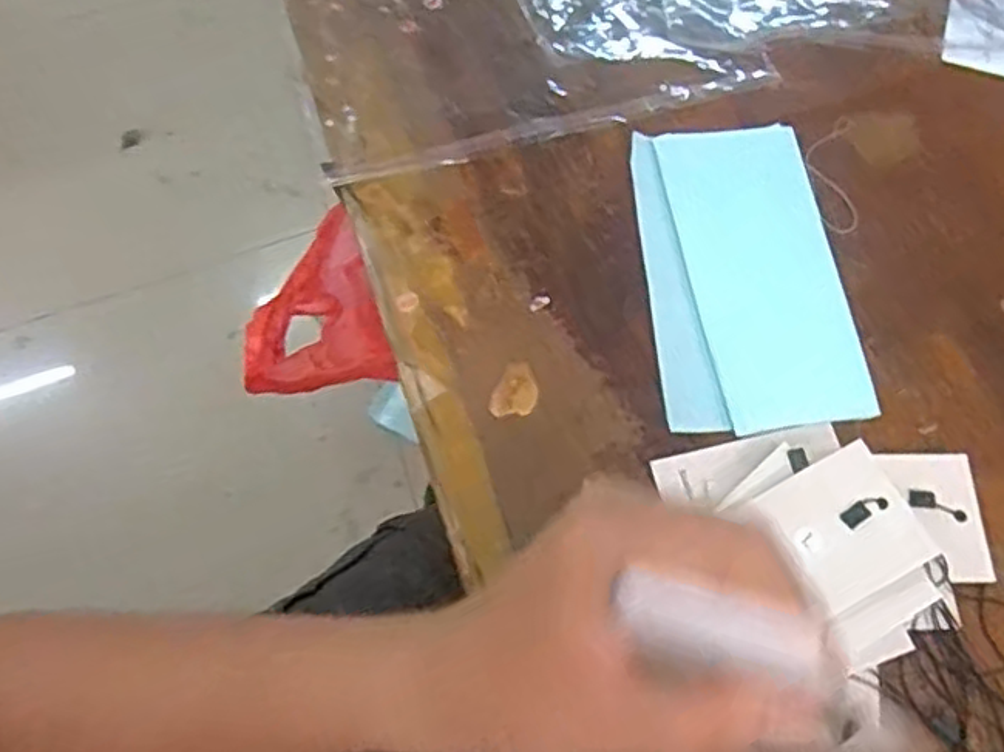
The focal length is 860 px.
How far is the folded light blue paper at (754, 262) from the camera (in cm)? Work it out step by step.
Edges: (729, 131), (772, 432)
Physical span ~ 14.5 cm
Span in the image = sqrt((772 - 729)**2 + (432 - 131)**2) = 304 px
Depth = focal length * physical span / span in the image = 860 * 14.5 / 304 = 41.0 cm
